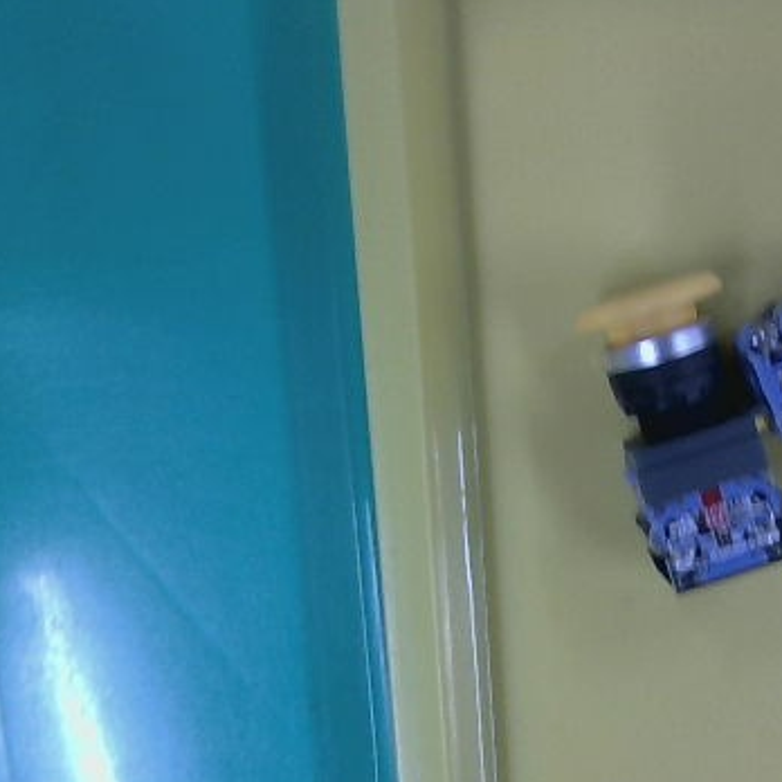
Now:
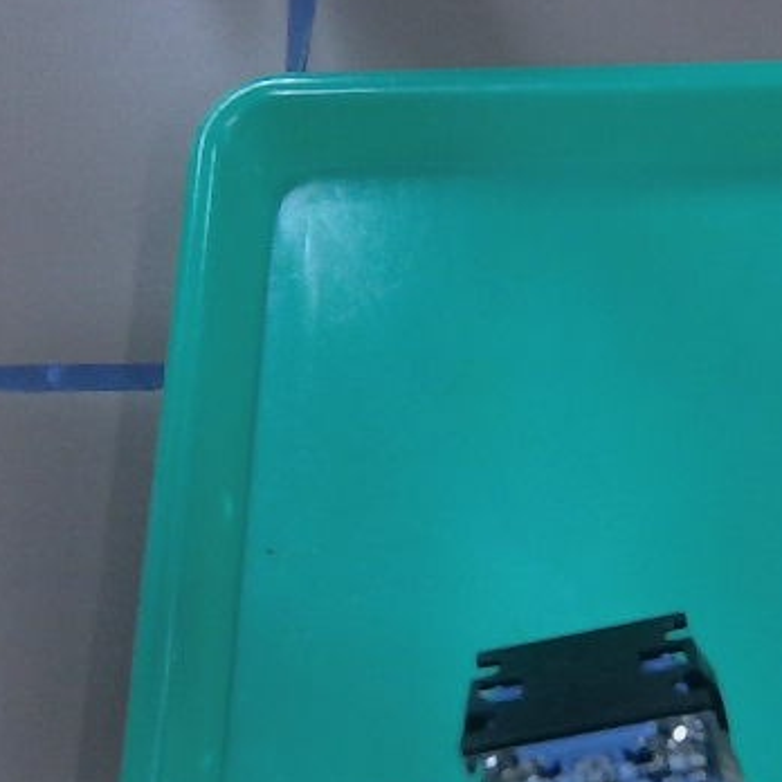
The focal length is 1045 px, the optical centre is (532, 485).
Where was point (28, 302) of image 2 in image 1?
out of view
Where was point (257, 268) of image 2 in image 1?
out of view
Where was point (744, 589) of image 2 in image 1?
[155, 311]
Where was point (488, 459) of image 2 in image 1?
out of view
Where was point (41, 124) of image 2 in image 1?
out of view
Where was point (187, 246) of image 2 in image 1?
out of view
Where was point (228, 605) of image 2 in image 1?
out of view
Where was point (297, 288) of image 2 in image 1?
out of view
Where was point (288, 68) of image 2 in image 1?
out of view
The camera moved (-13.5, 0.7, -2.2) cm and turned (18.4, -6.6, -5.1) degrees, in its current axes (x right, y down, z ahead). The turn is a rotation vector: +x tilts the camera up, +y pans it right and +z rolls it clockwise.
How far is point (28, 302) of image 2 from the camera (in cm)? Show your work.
Same point in image 1: out of view, so can't triangulate
Depth by eye ≈ 36.8 cm
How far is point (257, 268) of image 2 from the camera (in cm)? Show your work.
Same point in image 1: out of view, so can't triangulate
Depth by eye ≈ 35.6 cm
